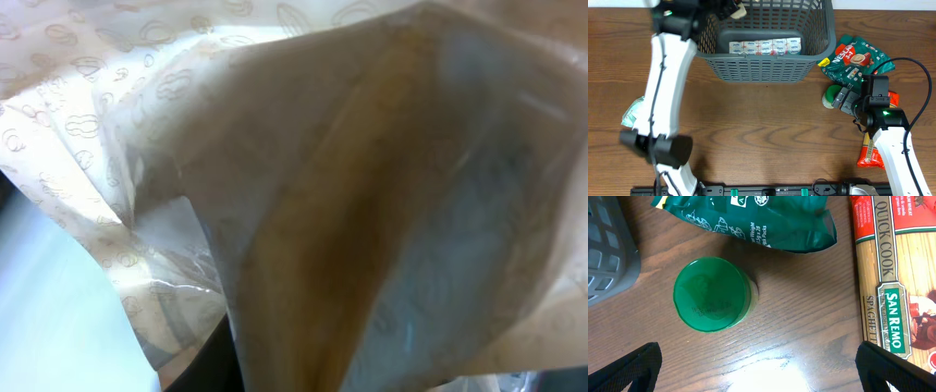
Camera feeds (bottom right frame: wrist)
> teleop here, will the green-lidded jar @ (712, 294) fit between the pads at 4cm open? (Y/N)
N
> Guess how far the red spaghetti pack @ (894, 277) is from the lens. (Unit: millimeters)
180mm
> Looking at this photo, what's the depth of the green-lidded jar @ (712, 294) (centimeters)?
14.9cm
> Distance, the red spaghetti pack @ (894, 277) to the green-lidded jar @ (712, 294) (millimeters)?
183mm
